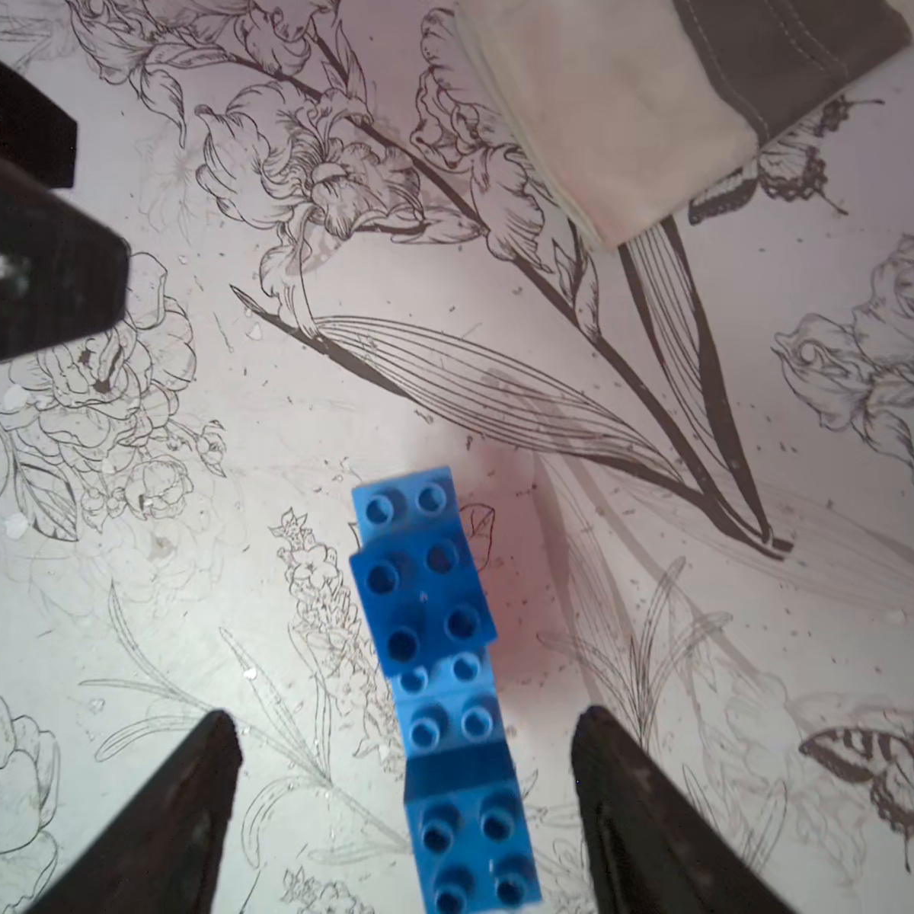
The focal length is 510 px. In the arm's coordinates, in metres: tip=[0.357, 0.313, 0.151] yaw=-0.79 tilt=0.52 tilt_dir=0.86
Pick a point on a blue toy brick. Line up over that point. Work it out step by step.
Blue toy brick: pixel (464, 820)
Spot straight below the gripper: (414, 669)
Gap right in the picture ~ 0.014 m
Gap up in the picture ~ -0.039 m
Picture right, in the arm's axes = (cos(yaw), sin(yaw)) = (cos(-0.79), sin(-0.79)) = (0.704, -0.710)
Picture up, in the arm's axes = (-sin(yaw), cos(yaw)) = (0.710, 0.704)
Move = gap right * picture right + gap up * picture up = 0.014 * (0.704, -0.710) + (-0.039) * (0.710, 0.704) = (-0.018, -0.037) m
Goal = tip + move = (0.357, 0.313) + (-0.018, -0.037) = (0.339, 0.276) m
Length of the move = sqrt((-0.018)**2 + (-0.037)**2) = 0.041 m
Lined up before the move (within 0.02 m)? 0.041 >= 0.02, so no
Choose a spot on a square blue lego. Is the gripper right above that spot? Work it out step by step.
Square blue lego: pixel (413, 569)
Spot straight below the gripper: (414, 669)
Gap right in the picture ~ 0.000 m
Gap up in the picture ~ 0.023 m
Picture right, in the arm's axes = (cos(yaw), sin(yaw)) = (cos(-0.79), sin(-0.79)) = (0.704, -0.710)
Picture up, in the arm's axes = (-sin(yaw), cos(yaw)) = (0.710, 0.704)
Move = gap right * picture right + gap up * picture up = 0.000 * (0.704, -0.710) + 0.023 * (0.710, 0.704) = (0.016, 0.016) m
Goal = tip + move = (0.357, 0.313) + (0.016, 0.016) = (0.373, 0.329) m
Length of the move = sqrt(0.016**2 + 0.016**2) = 0.023 m
Lined up (within 0.02 m)? 0.023 >= 0.02, so no
